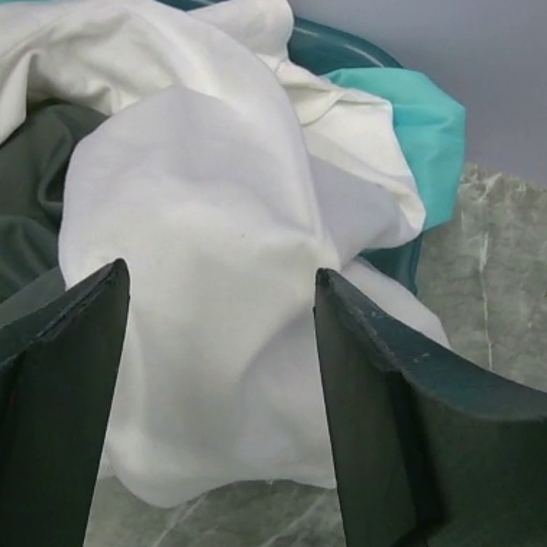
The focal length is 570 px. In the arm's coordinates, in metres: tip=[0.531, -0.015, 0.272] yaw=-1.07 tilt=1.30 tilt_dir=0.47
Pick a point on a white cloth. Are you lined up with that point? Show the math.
White cloth: at (97, 47)
Going straight down, the gripper lands at: (204, 331)
Offset right in the picture ~ -0.061 m
Offset up in the picture ~ 0.158 m
Picture right, in the arm's axes = (cos(yaw), sin(yaw)) = (cos(-1.07), sin(-1.07)) = (0.480, -0.877)
Picture up, in the arm's axes = (-sin(yaw), cos(yaw)) = (0.877, 0.480)
Move = offset right * picture right + offset up * picture up = -0.061 * (0.480, -0.877) + 0.158 * (0.877, 0.480) = (0.109, 0.129) m
Target = tip + move = (0.531, -0.015) + (0.109, 0.129) = (0.640, 0.114) m
Length of the move = sqrt(0.109**2 + 0.129**2) = 0.169 m
Lined up (within 0.02 m)? 0.169 >= 0.02, so no
